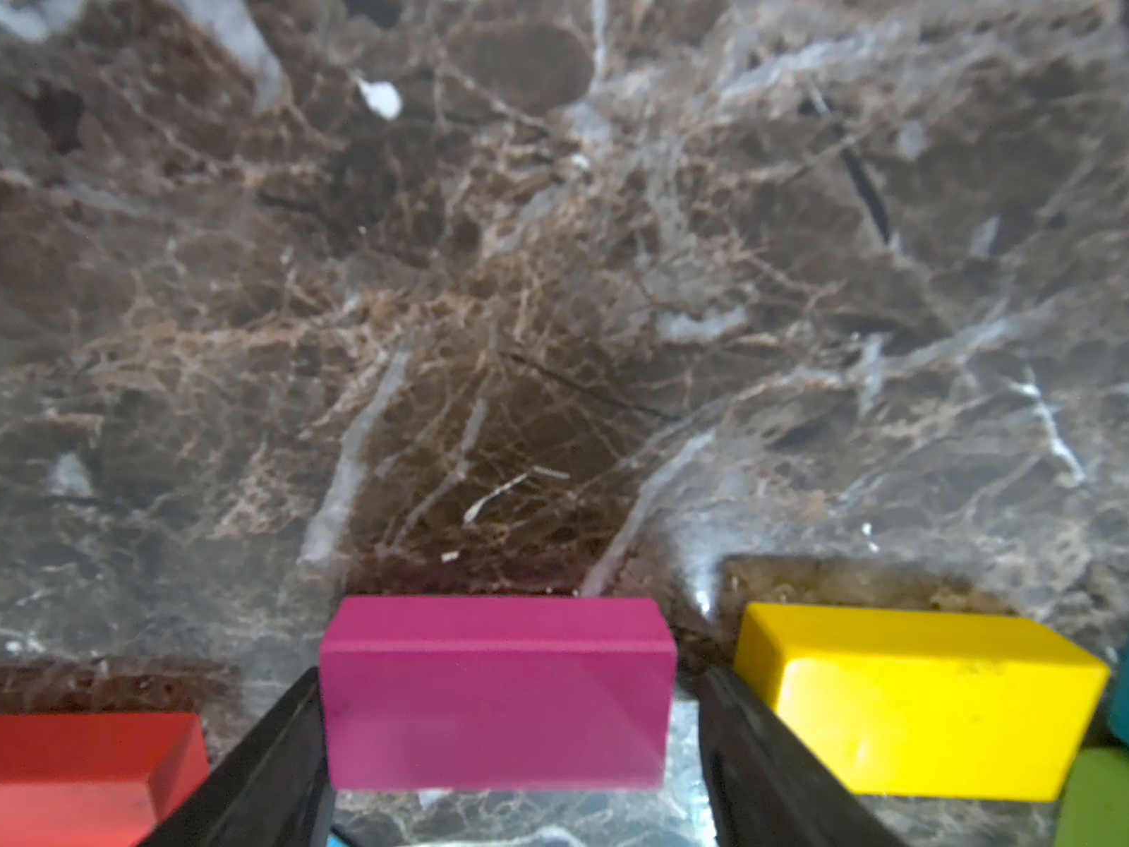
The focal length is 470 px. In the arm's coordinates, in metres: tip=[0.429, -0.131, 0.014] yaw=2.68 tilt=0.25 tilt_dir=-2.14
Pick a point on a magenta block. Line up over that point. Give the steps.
Magenta block: at (473, 692)
Spot straight below the gripper: (517, 690)
Gap right in the picture ≈ -0.008 m
Gap up in the picture ≈ 0.012 m
Picture right, in the arm's axes = (cos(yaw), sin(yaw)) = (cos(2.68), sin(2.68)) = (-0.895, 0.445)
Picture up, in the arm's axes = (-sin(yaw), cos(yaw)) = (-0.445, -0.895)
Move = gap right × picture right + gap up × picture up = -0.008 × (-0.895, 0.445) + 0.012 × (-0.445, -0.895) = (0.002, -0.014) m
Goal = tip + move = (0.429, -0.131) + (0.002, -0.014) = (0.431, -0.145) m
Length of the move = √(0.002² + (-0.014)²) = 0.014 m
Lined up before the move (within 0.02 m)? 0.014 < 0.02, so yes
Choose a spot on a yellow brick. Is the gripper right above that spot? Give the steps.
Yellow brick: at (934, 704)
Spot straight below the gripper: (517, 690)
Gap right in the picture ≈ 0.073 m
Gap up in the picture ≈ 0.006 m (measured parallel to the ground, though from here the point appears below the landing spot)
Picture right, in the arm's axes = (cos(yaw), sin(yaw)) = (cos(2.68), sin(2.68)) = (-0.895, 0.445)
Picture up, in the arm's axes = (-sin(yaw), cos(yaw)) = (-0.445, -0.895)
Move = gap right × picture right + gap up × picture up = 0.073 × (-0.895, 0.445) + 0.006 × (-0.445, -0.895) = (-0.068, 0.027) m
Goal = tip + move = (0.429, -0.131) + (-0.068, 0.027) = (0.361, -0.104) m
Length of the move = √((-0.068)² + 0.027²) = 0.073 m
Lined up (within 0.02 m)? 0.073 ≥ 0.02, so no
